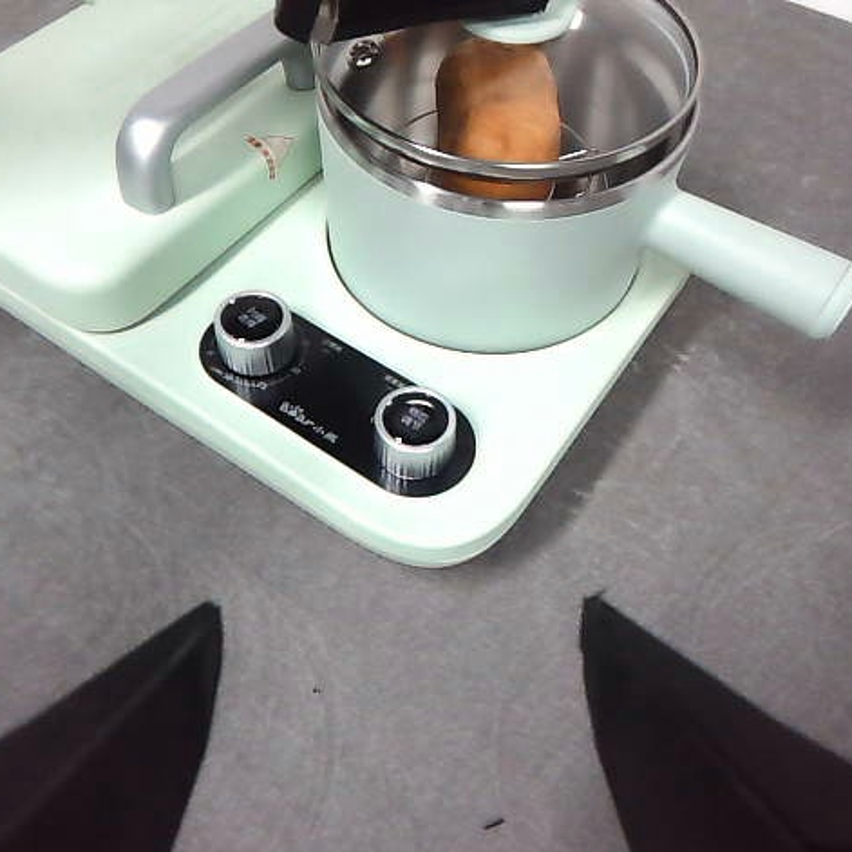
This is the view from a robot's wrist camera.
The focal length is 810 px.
In the plane perpendicular to the gripper's axis, the tool must move to align with the potato at pixel (x=494, y=109) by 3.8 centimetres right and 7.4 centimetres up.
Along the gripper's pointing direction, the potato at pixel (x=494, y=109) lies ahead of the fingertips by 25.0 centimetres.
